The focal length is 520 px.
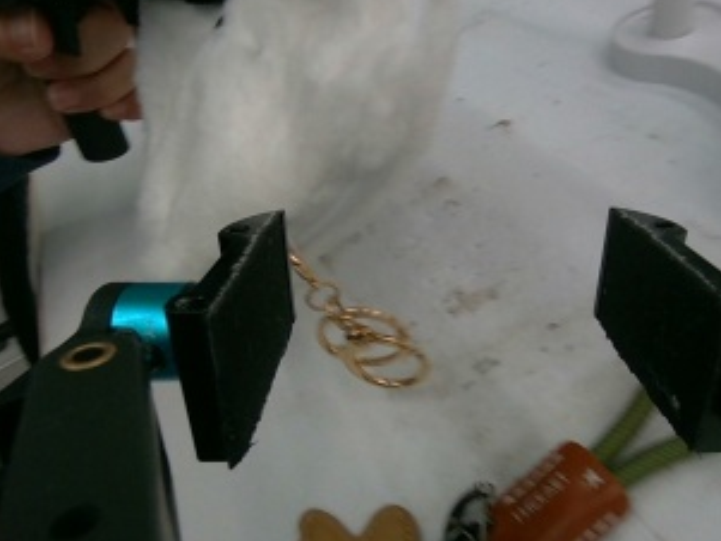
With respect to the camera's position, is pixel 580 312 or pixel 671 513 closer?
pixel 671 513

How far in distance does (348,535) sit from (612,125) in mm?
212

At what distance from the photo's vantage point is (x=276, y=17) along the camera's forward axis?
166 mm

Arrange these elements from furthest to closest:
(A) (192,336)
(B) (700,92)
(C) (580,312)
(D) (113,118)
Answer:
1. (D) (113,118)
2. (B) (700,92)
3. (C) (580,312)
4. (A) (192,336)

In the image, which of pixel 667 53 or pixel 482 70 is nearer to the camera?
pixel 667 53

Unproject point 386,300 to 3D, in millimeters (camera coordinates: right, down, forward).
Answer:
(12, 13, 219)

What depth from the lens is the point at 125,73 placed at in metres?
0.247

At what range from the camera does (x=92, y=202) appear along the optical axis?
0.369 metres

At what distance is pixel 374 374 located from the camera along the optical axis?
19.7 centimetres

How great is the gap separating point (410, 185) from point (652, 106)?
0.122 meters

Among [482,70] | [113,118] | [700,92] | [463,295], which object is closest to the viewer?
[463,295]

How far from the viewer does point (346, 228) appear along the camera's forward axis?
0.846ft

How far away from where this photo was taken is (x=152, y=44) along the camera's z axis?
192 mm

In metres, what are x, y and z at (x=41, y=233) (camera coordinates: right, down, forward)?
(-0.212, -0.025, 0.365)

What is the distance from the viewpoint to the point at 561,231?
0.689 ft

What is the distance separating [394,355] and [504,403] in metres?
0.047

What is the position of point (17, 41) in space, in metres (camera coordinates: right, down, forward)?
(-0.129, -0.087, 0.208)

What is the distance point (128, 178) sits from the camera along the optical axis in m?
0.377

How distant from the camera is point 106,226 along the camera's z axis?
1.114ft

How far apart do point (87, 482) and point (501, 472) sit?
133mm

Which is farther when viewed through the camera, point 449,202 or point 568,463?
point 449,202

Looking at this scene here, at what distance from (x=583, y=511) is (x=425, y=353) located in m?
0.079

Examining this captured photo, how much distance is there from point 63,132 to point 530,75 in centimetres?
25.2
